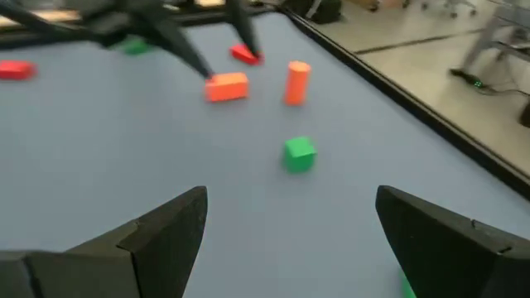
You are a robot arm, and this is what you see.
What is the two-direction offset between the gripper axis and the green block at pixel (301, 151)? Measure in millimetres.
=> To line the gripper up with the green block at pixel (301, 151) in its own frame, it should move 30 mm right and 57 mm down.
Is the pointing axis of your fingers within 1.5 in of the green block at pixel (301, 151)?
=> No.
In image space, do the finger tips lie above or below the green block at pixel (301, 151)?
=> In the shot, the finger tips are below the green block at pixel (301, 151).
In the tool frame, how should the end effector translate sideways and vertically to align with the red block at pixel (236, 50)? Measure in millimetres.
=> Aligning the claw with the red block at pixel (236, 50) in the gripper's frame takes 68 mm left and 54 mm up.
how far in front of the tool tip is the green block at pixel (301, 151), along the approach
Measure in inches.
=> 8 in more.
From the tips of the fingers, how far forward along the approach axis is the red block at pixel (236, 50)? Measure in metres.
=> Close to 0.44 m.
